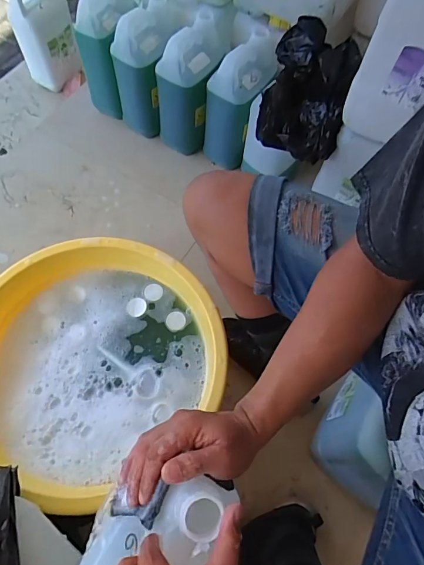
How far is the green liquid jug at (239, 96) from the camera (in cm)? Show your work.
Edges: (262, 25), (209, 159)
Physical size ≈ 37.4 cm
Size in the image = √((262 − 209)² + (159 − 25)²) = 144 px
Focal length ≈ 400 px
Depth = focal length × physical size ÷ size in the image = 400 × 37.4 ÷ 144 = 103.9 cm
